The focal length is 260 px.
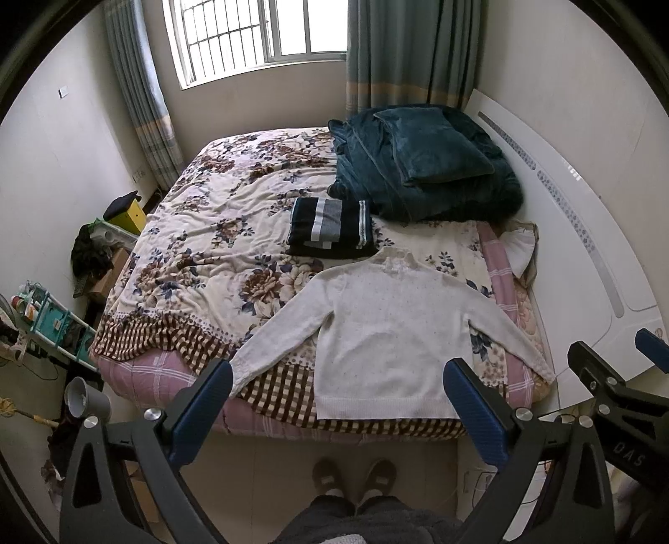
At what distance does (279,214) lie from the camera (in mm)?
1057

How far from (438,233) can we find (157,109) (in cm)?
228.5

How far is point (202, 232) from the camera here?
3.310 ft

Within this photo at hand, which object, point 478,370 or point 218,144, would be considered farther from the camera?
point 218,144

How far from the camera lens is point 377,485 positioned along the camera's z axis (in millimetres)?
788

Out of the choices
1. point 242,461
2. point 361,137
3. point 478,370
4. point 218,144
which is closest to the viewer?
point 478,370

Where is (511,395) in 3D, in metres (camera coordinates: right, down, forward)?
(0.547, 0.353, 0.603)

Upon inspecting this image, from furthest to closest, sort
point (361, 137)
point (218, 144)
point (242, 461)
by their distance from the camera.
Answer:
point (218, 144) → point (361, 137) → point (242, 461)

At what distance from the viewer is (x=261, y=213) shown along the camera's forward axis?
3.486ft

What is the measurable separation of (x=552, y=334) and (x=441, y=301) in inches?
19.39

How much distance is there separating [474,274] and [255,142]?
153.4 cm

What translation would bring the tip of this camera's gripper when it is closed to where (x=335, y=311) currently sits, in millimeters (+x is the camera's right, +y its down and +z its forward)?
(-4, 57, 657)

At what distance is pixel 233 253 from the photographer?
928 mm

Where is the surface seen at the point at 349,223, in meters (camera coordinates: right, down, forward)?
(0.046, -0.219, 0.924)

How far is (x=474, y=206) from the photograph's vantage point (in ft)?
3.22

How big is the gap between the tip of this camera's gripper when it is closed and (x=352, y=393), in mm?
573

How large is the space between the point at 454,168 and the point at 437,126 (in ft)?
1.12

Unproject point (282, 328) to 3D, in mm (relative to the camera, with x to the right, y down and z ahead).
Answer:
(-167, 139, 755)

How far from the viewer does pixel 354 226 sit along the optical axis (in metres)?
0.92

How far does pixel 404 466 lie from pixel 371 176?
1290mm

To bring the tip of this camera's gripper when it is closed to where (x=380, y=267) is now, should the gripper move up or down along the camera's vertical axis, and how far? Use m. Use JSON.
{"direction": "up", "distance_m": 0.088}

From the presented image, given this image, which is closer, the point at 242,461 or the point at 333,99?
the point at 242,461

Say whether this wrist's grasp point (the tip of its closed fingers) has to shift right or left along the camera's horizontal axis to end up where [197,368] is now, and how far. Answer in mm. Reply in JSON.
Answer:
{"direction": "left", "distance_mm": 423}

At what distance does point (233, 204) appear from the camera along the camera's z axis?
109.7cm

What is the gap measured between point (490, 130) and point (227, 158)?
163.9 centimetres

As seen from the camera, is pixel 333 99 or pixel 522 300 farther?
pixel 333 99

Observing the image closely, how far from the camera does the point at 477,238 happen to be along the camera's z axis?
0.98 meters
